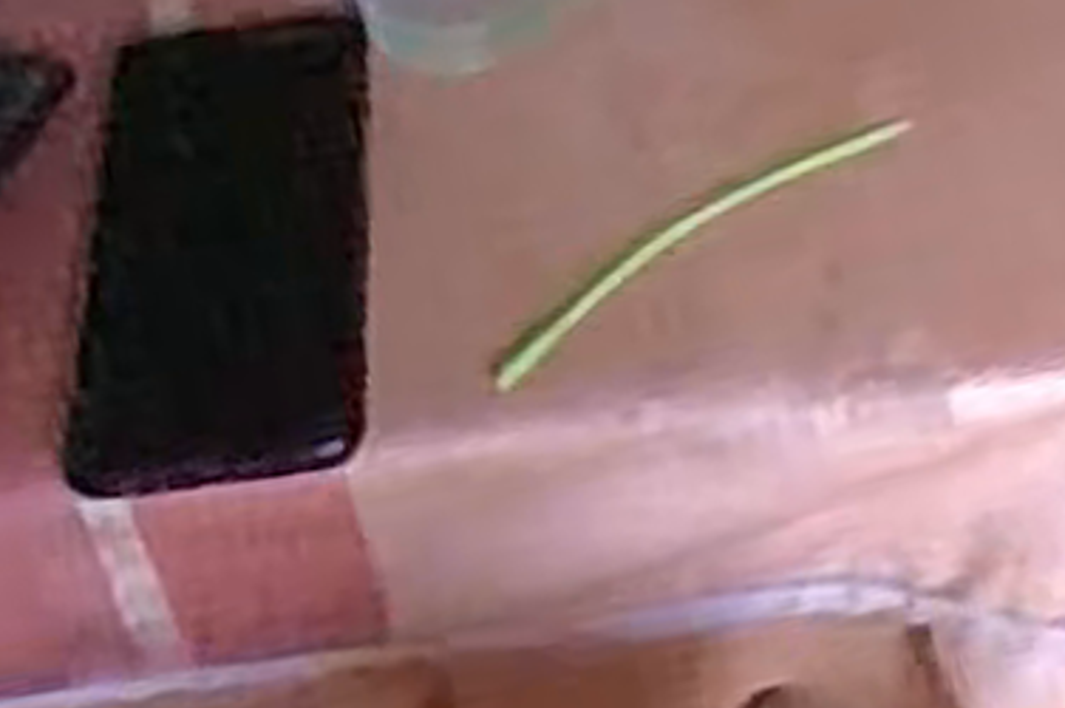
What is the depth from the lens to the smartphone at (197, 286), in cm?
63.1
